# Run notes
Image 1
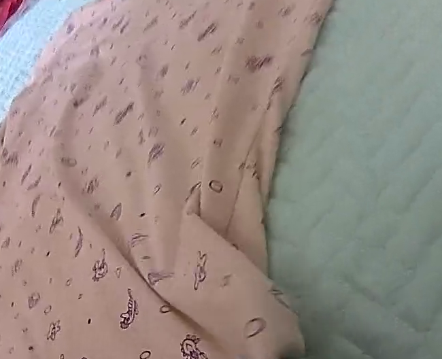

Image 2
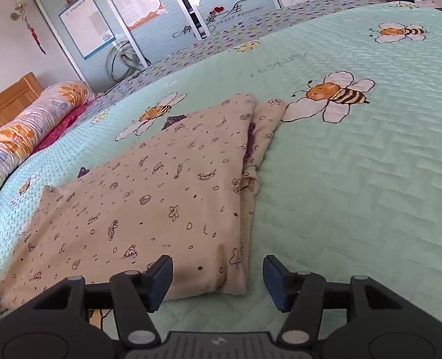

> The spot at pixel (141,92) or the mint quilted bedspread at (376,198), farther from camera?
The spot at pixel (141,92)
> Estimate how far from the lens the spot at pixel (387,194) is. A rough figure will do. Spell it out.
One hundred fifty-two millimetres
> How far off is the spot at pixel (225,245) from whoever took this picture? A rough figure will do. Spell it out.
One hundred sixty-five millimetres
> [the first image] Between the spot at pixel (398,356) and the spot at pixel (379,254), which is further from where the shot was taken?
The spot at pixel (379,254)
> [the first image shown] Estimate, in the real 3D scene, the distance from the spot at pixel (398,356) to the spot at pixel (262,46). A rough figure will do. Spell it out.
Two hundred four millimetres
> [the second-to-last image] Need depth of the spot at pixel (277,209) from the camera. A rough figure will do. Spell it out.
Two hundred twenty-one millimetres
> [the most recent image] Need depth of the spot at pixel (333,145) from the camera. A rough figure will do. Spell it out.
Two hundred sixteen millimetres
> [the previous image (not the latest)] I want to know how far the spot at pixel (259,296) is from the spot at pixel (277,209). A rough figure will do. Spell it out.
Sixty-one millimetres
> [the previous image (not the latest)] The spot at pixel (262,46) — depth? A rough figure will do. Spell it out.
Two hundred ninety-seven millimetres
